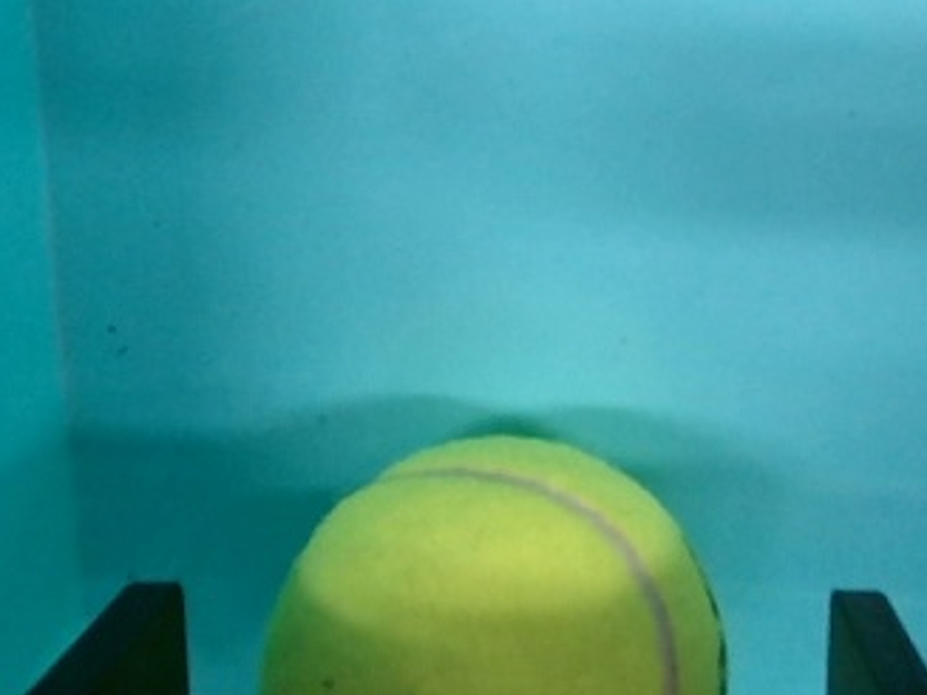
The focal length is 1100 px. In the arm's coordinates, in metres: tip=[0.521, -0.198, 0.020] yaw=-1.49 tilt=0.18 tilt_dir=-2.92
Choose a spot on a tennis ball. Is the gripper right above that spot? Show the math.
Tennis ball: at (497, 662)
Going straight down, the gripper lands at: (516, 616)
Gap right in the picture ≈ -0.001 m
Gap up in the picture ≈ 0.011 m (measured in the arm's xy plane; from this camera angle, the point appears below the landing spot)
Picture right, in the arm's axes = (cos(yaw), sin(yaw)) = (cos(-1.49), sin(-1.49)) = (0.081, -0.997)
Picture up, in the arm's axes = (-sin(yaw), cos(yaw)) = (0.997, 0.081)
Move = gap right × picture right + gap up × picture up = -0.001 × (0.081, -0.997) + 0.011 × (0.997, 0.081) = (0.011, 0.002) m
Goal = tip + move = (0.521, -0.198) + (0.011, 0.002) = (0.532, -0.196) m
Length of the move = √(0.011² + 0.002²) = 0.011 m
Lined up (within 0.02 m)? 0.011 < 0.02, so yes
